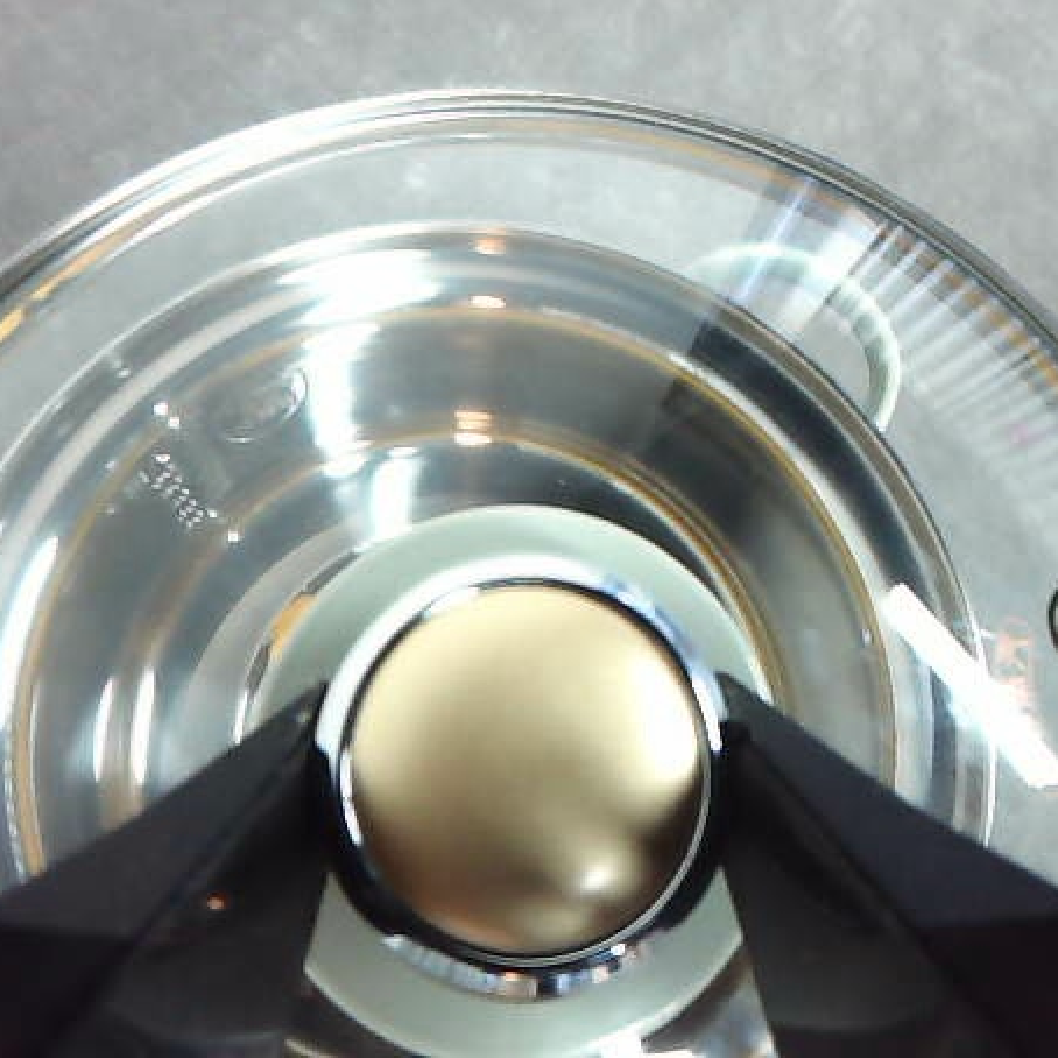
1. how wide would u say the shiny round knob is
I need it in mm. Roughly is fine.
Roughly 36mm.
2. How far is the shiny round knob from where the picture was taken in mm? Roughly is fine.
Roughly 106mm.
